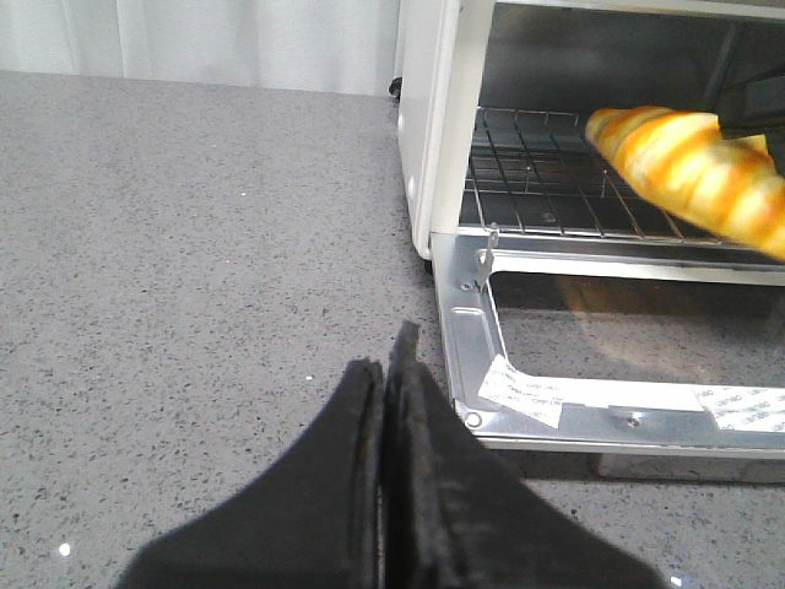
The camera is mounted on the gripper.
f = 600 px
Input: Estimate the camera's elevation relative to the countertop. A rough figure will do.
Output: about 0.24 m
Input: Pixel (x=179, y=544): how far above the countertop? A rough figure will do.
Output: about 0.18 m
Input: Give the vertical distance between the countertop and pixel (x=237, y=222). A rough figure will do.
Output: about 0.00 m
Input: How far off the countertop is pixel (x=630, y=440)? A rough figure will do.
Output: about 0.03 m
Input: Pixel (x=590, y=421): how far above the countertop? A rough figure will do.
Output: about 0.03 m
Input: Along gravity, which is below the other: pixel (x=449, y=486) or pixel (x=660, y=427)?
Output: pixel (x=660, y=427)
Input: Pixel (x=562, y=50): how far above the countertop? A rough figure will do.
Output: about 0.11 m
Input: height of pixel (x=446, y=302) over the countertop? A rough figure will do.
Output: about 0.04 m
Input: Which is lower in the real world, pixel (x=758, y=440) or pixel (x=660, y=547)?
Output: pixel (x=660, y=547)
